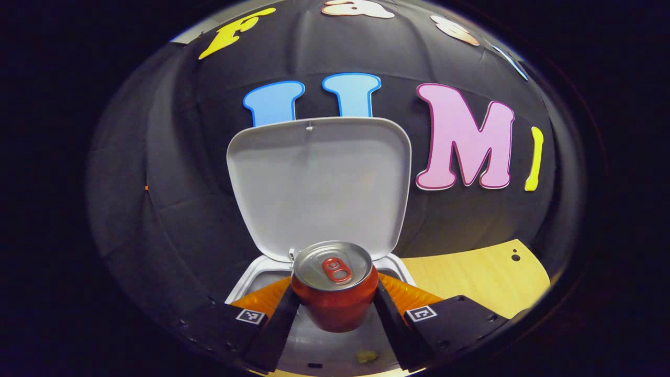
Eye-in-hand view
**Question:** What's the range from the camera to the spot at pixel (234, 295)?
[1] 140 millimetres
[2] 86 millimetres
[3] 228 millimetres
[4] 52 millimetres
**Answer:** [1] 140 millimetres

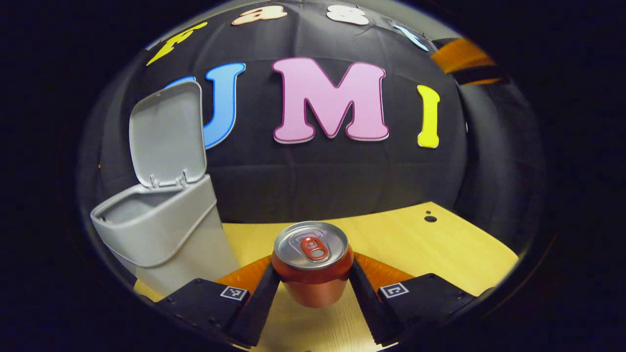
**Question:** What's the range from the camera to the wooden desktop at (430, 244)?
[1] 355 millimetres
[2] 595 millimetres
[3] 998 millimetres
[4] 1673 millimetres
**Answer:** [1] 355 millimetres

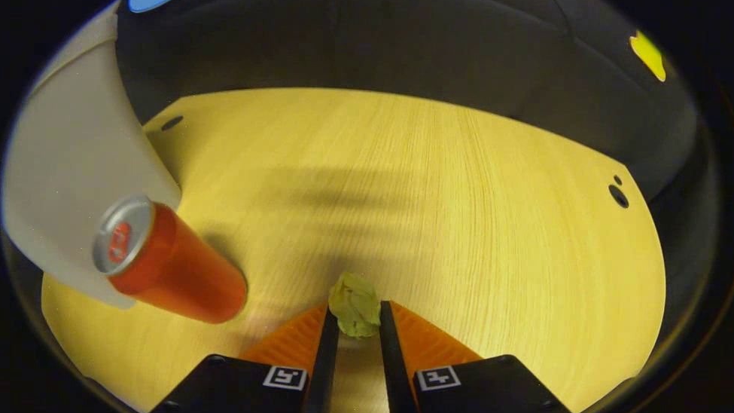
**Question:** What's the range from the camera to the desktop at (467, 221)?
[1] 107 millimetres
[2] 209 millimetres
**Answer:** [2] 209 millimetres

